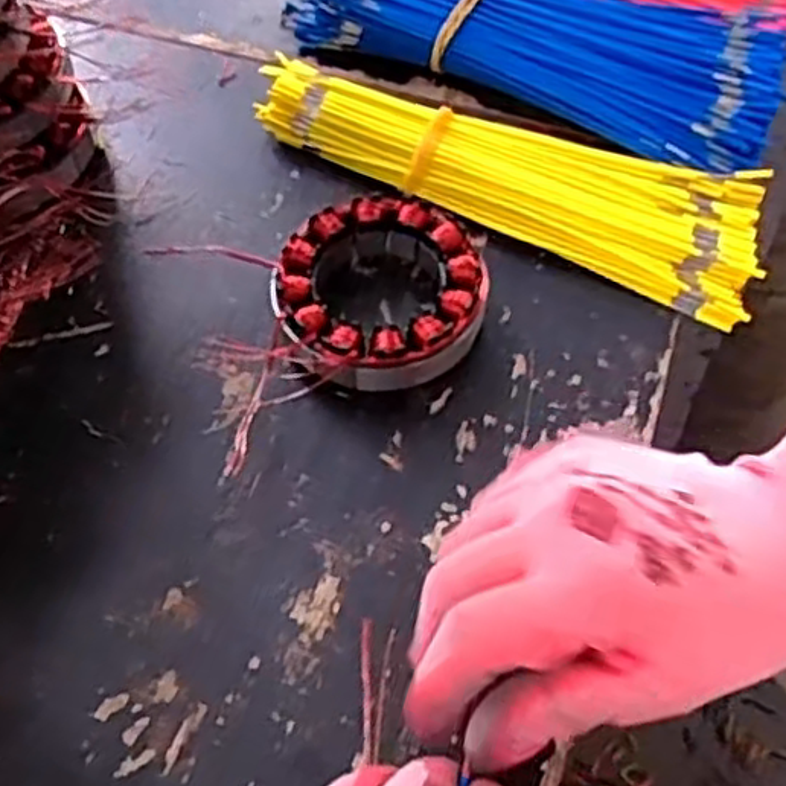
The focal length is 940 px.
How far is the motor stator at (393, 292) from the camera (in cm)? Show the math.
Edge pixels: (269, 292), (489, 292)
Physical size ≈ 9.4 cm
Apparent size = 489 − 269 = 220 px
Depth = focal length × physical size / apparent size = 940 × 9.4 / 220 = 40.2 cm
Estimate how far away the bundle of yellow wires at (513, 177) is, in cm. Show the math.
Edge pixels: (255, 118), (758, 236)
Physical size ≈ 24.4 cm
Apparent size = √((758 − 255)² + (236 − 118)²) = 517 px
Depth = focal length × physical size / apparent size = 940 × 24.4 / 517 = 44.4 cm
